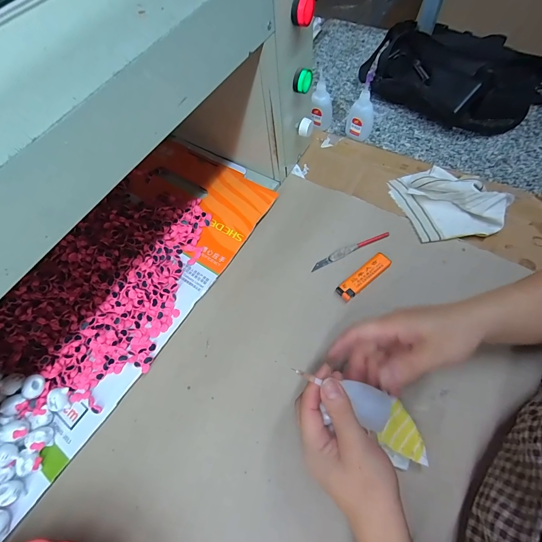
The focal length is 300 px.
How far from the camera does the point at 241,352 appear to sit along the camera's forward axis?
1.301 ft

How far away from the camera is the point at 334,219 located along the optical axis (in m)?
0.46

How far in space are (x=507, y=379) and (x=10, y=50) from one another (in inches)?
22.15

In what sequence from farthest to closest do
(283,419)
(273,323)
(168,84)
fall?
(273,323) → (283,419) → (168,84)

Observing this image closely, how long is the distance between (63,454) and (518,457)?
0.46 meters

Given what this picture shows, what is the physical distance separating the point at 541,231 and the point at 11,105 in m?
0.59

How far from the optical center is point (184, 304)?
410 mm

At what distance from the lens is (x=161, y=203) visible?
1.588ft

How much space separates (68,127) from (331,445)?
29.6 centimetres

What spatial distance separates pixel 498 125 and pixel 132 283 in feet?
2.08

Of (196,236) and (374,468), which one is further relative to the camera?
(196,236)

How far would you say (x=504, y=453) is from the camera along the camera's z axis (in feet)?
0.96

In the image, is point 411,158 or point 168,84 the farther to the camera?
point 411,158

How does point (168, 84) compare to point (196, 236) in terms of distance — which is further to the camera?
point (196, 236)

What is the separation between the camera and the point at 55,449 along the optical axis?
34.7cm

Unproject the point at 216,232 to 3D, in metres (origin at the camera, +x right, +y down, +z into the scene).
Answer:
(-0.082, -0.058, 0.454)

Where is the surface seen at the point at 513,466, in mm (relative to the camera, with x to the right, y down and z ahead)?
(210, 169, 269)

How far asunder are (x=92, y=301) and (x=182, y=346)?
138mm

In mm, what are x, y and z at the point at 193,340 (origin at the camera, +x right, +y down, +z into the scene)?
(-101, 89, 397)

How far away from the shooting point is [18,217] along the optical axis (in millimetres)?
187

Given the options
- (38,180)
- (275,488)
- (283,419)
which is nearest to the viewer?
(38,180)

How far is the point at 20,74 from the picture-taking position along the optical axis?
0.21 m

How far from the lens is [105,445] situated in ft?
1.14
